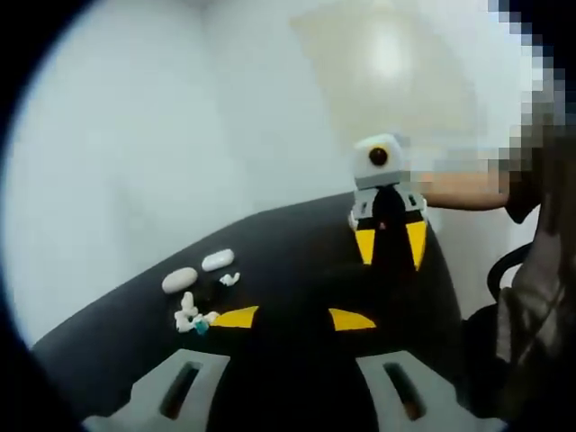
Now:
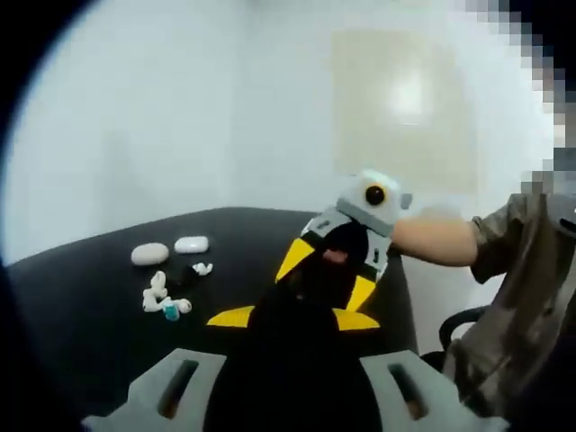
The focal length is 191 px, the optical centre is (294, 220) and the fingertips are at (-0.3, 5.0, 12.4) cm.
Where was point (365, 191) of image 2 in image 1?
[369, 156]
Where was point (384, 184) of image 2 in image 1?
[382, 142]
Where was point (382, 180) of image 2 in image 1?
[380, 139]
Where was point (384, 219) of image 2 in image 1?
[394, 169]
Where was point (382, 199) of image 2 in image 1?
[386, 156]
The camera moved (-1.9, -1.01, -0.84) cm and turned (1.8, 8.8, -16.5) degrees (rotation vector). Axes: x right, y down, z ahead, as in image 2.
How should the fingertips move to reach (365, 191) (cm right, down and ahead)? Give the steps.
Match in image 1: (369, 156)
Lens distortion: too large to triangulate
Depth ≈ 20.6 cm
Right of the camera ≈ 8.2 cm
Down from the camera ≈ -3.4 cm
From the fingertips = (right, down, depth) − fingertips = (8.2, -3.4, 20.6) − (-0.3, 5.0, 12.4) = (8.5, -8.4, 8.2) cm
Between the fingers? no
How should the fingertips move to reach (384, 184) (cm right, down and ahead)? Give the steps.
Match in image 1: (382, 142)
Lens distortion: too large to triangulate
Depth ≈ 19.5 cm
Right of the camera ≈ 10.2 cm
Down from the camera ≈ -4.2 cm
From the fingertips = (right, down, depth) − fingertips = (10.2, -4.2, 19.5) − (-0.3, 5.0, 12.4) = (10.5, -9.2, 7.1) cm
Between the fingers? no
